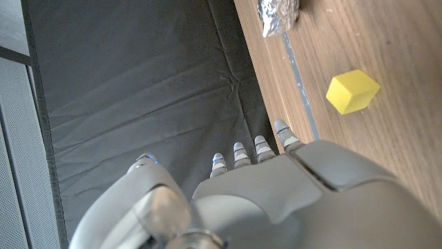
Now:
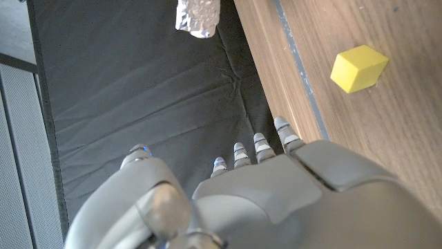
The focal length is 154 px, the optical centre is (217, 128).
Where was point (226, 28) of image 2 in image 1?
[225, 29]
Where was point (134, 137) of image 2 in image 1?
[131, 137]
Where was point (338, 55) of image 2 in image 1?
[334, 78]
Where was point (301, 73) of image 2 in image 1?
[298, 84]
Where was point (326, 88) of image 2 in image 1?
[321, 102]
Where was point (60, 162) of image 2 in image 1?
[55, 160]
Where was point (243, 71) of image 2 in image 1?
[242, 73]
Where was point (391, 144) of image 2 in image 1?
[380, 163]
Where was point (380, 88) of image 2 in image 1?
[371, 111]
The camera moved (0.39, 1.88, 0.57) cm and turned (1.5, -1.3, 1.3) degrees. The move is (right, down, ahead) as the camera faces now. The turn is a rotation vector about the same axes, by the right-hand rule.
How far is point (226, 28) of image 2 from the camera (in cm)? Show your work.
Same point in image 1: (225, 29)
Lens distortion: small, but non-square pixels can throw off triangulation
Estimated depth: about 55.4 cm
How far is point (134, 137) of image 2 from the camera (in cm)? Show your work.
Same point in image 1: (131, 137)
Lens distortion: small
Without the rotation = (131, 137) rotated by (-1.5, 1.3, -1.3) degrees = (136, 143)
Shift in y = 143 - 137 = 6 px, too small to triangulate
Estimated depth: about 56.4 cm
